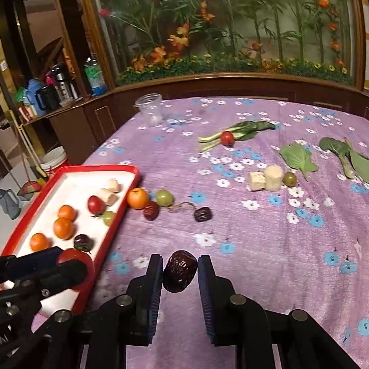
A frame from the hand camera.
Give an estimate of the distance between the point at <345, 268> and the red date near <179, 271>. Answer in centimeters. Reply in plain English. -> The distance from the point at <345, 268> to the red date near <179, 271> is 23.4 cm.
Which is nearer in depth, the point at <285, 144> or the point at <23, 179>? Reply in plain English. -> Out of the point at <285, 144> and the point at <23, 179>, closest to the camera is the point at <285, 144>.
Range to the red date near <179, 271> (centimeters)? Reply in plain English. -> The red date near <179, 271> is at a depth of 11.1 cm.
